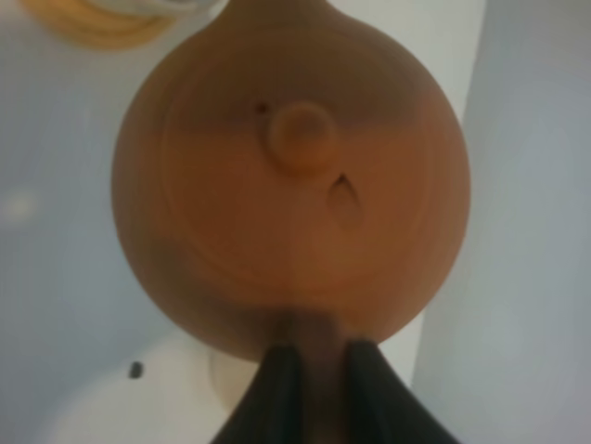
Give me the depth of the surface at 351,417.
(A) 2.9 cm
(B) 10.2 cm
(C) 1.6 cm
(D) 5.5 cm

B

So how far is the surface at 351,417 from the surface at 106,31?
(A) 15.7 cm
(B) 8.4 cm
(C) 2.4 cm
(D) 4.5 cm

A

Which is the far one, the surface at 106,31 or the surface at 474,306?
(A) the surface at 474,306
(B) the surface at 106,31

A

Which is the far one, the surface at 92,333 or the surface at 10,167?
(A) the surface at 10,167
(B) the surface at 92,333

B

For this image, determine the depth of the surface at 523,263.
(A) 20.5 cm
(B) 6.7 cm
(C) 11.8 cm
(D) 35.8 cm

D

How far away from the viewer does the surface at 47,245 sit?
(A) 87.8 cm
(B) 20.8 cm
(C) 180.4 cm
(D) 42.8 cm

B

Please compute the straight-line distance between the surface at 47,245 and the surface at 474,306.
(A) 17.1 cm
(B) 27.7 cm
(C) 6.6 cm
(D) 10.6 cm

B

